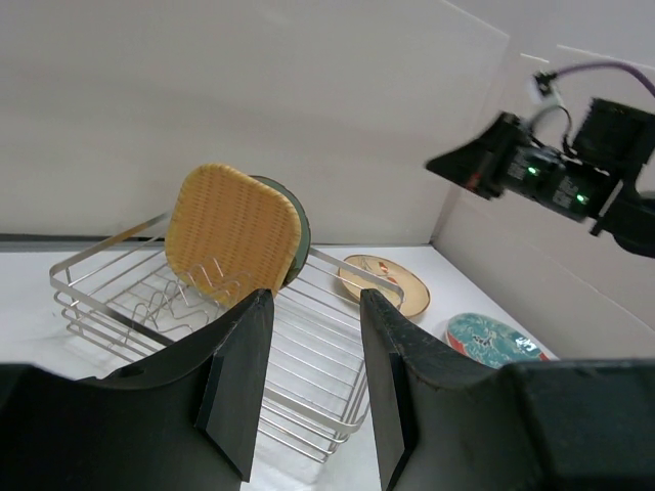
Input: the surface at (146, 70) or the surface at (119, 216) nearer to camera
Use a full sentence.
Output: Of the two, the surface at (146, 70) and the surface at (119, 216), the one nearest the camera is the surface at (146, 70).
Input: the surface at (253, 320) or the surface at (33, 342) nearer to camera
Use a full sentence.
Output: Of the two, the surface at (253, 320) and the surface at (33, 342), the one nearest the camera is the surface at (253, 320).
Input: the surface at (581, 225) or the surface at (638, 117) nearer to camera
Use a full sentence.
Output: Of the two, the surface at (581, 225) and the surface at (638, 117), the one nearest the camera is the surface at (638, 117).
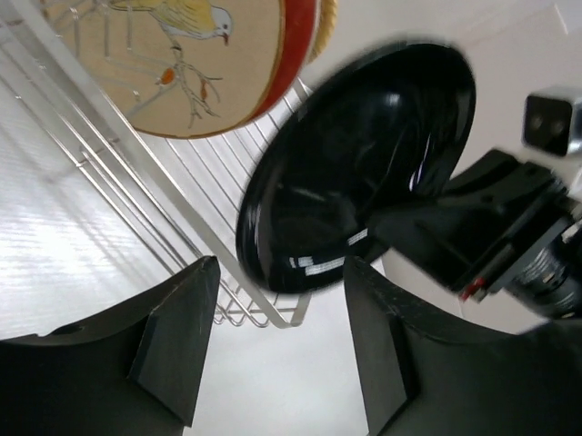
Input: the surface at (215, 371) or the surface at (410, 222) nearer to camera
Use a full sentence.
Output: Of the two, the surface at (215, 371) and the surface at (410, 222), the one nearest the camera is the surface at (410, 222).
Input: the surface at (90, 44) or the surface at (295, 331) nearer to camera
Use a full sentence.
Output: Of the two, the surface at (90, 44) and the surface at (295, 331), the one nearest the camera is the surface at (90, 44).
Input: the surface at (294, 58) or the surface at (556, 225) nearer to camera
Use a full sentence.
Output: Of the two, the surface at (294, 58) and the surface at (556, 225), the one nearest the camera is the surface at (556, 225).
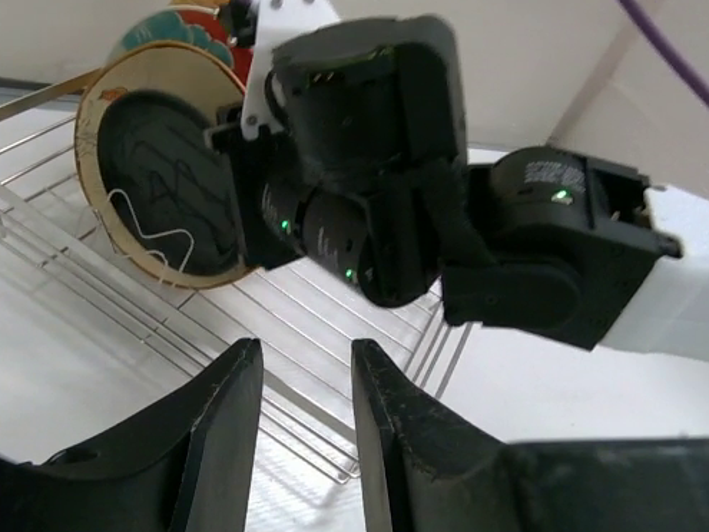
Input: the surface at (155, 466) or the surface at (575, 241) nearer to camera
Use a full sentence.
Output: Of the two, the surface at (155, 466) and the surface at (575, 241), the one nearest the camera is the surface at (155, 466).
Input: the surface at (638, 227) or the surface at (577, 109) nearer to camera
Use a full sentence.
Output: Of the two, the surface at (638, 227) and the surface at (577, 109), the one nearest the camera is the surface at (638, 227).
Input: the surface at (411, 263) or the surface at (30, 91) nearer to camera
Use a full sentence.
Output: Of the two, the surface at (411, 263) and the surface at (30, 91), the one nearest the camera is the surface at (411, 263).
